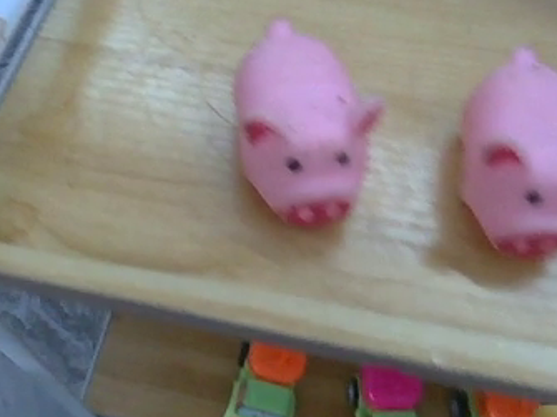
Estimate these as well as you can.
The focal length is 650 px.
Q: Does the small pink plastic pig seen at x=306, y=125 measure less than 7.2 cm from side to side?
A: Yes.
